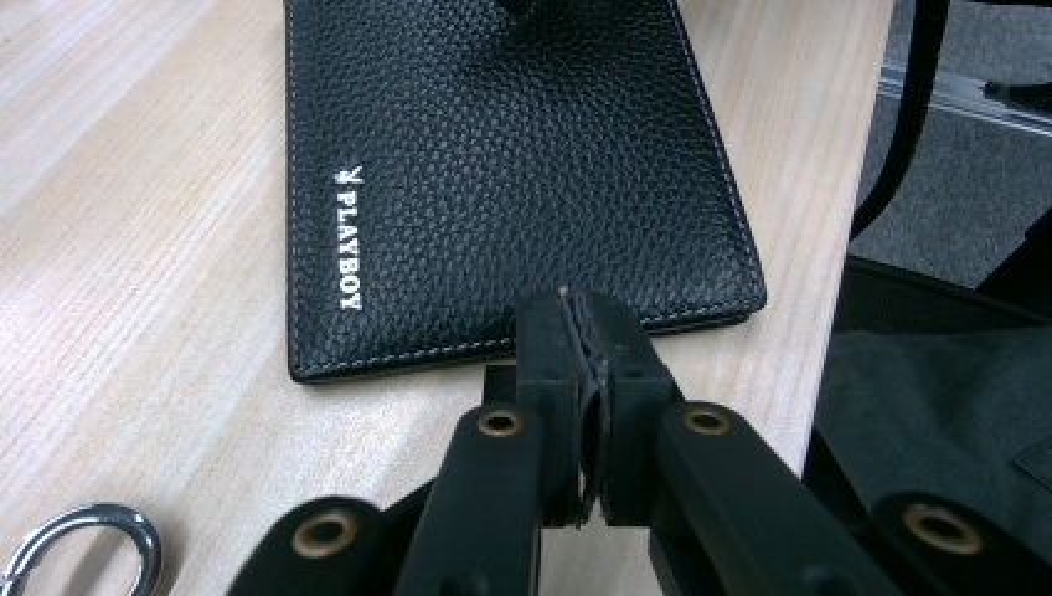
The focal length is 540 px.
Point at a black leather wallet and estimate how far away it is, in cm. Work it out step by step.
Location: (509, 170)
Endpoints: (287, 191), (734, 187)
Size in the image = √((734 − 287)² + (191 − 187)²) = 447 px
Actual size ≈ 9.9 cm
Distance from the camera = focal length × actual size ÷ size in the image = 540 × 9.9 ÷ 447 = 12.0 cm
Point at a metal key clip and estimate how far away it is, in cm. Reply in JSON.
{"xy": [100, 515], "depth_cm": 9.7}
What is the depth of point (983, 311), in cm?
24.9
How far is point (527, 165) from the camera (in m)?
0.12
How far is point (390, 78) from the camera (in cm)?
13.1
